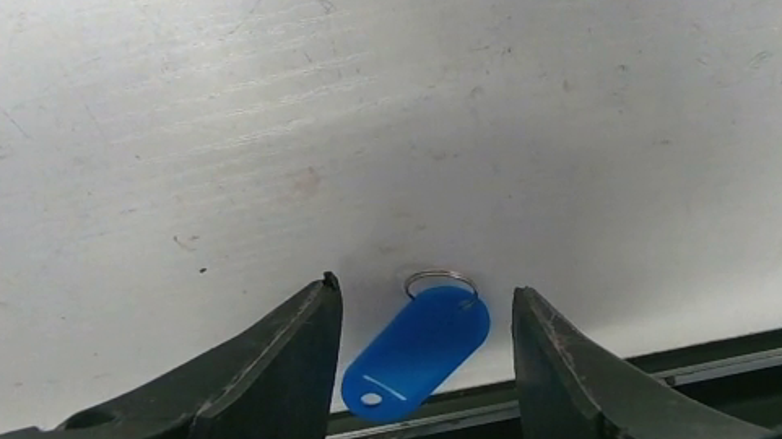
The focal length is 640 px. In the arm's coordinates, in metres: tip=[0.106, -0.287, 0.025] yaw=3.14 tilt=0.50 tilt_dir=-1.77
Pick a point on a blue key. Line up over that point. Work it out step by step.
Blue key: pixel (417, 350)
Where the gripper would land: (419, 271)
Offset right in the image ≈ -0.001 m
Offset up in the image ≈ -0.021 m
Image right, in the arm's axes = (cos(yaw), sin(yaw)) = (cos(3.14), sin(3.14)) = (-1.000, 0.002)
Image up, in the arm's axes = (-sin(yaw), cos(yaw)) = (-0.002, -1.000)
Move = offset right × image right + offset up × image up = -0.001 × (-1.000, 0.002) + (-0.021) × (-0.002, -1.000) = (0.001, 0.021) m
Target = tip + move = (0.106, -0.287) + (0.001, 0.021) = (0.107, -0.266) m
Length of the move = √(0.001² + 0.021²) = 0.021 m
Already lined up (within 0.02 m)? 0.021 ≥ 0.02, so no
